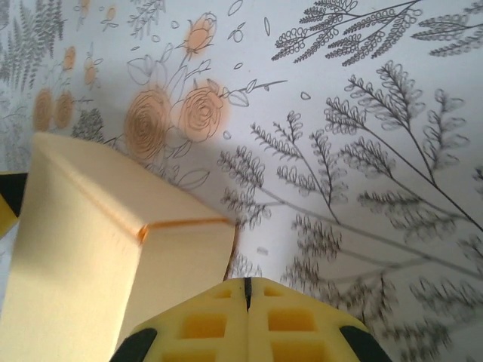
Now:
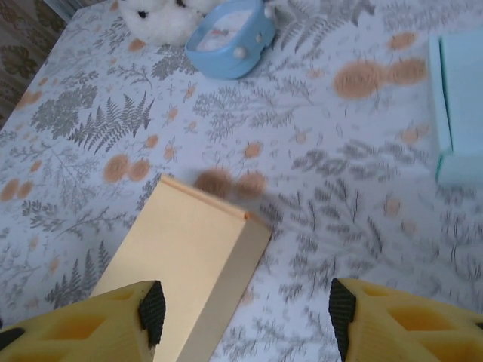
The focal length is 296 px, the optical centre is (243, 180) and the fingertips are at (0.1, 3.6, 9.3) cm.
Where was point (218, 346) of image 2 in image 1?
out of view
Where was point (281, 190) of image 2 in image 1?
[255, 115]
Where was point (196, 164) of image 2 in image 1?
[123, 85]
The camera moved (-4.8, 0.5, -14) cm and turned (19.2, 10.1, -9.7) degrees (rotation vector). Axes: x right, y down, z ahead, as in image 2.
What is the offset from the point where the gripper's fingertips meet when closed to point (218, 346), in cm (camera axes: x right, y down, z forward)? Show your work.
In image 1: out of view, so can't triangulate
Estimated depth ≈ 22.5 cm
Right of the camera ≈ -1.9 cm
Down from the camera ≈ 12.8 cm
Offset = (right, down, depth) − fingertips = (-1.9, 12.8, 22.5) − (0.1, 3.6, 9.3) = (-2.0, 9.2, 13.2) cm
Is that point where the fingertips would close? no
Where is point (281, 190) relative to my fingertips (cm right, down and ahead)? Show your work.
In image 1: (255, 115)
Lens distortion: small
Corrected for the turn = (255, 115) rotated by (-19.2, -10.1, 9.7) degrees = (205, 214)
Disparity in x = 205 − 281 = -76 px
Pixels from centre = 205 − 243 = -38 px
Depth = (focal length × move right − pixels from centre × move ahead) ÷ disparity = (296 × (-4.8) − (-38) × (-14)) ÷ (-76) = (-1420.8 − 532) ÷ (-76) = -1952.8 ÷ (-76) = 25.7 cm
Right of the camera = (x − centre x) × depth ÷ focal length = (281 − 243) × 25.7 ÷ 296 = 3.3 cm
Down from the camera = (y − centre y) × depth ÷ focal length = (190 − 180) × 25.7 ÷ 296 = 0.9 cm
Offset = (right, down, depth) − fingertips = (3.3, 0.9, 25.7) − (0.1, 3.6, 9.3) = (3.2, -2.7, 16.4) cm
Is that point where the fingertips would close? no
